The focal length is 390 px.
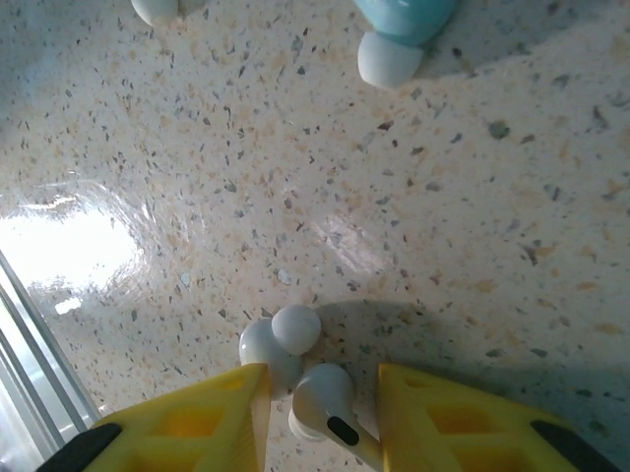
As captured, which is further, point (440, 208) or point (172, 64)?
point (172, 64)

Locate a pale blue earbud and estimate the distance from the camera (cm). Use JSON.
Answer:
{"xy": [394, 39], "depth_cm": 7.0}

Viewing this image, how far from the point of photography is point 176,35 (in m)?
0.113

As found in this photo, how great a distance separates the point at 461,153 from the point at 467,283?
1.05 inches

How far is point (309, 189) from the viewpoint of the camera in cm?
9.7

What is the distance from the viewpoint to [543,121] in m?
0.068

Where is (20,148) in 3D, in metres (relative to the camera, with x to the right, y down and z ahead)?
(-0.137, -0.042, 0.176)

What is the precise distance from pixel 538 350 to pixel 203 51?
0.366ft

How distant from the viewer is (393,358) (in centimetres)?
9.1

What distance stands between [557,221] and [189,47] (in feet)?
0.344

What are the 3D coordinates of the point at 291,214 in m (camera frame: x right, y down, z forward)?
(-0.006, -0.007, 0.101)

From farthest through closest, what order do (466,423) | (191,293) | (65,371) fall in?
(65,371) → (191,293) → (466,423)

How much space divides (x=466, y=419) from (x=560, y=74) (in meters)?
0.064

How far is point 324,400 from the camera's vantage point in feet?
0.290

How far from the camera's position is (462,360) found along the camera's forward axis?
3.25 inches

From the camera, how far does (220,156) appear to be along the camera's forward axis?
111 mm

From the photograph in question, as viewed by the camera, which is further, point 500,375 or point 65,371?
point 65,371

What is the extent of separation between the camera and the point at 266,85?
0.099 meters
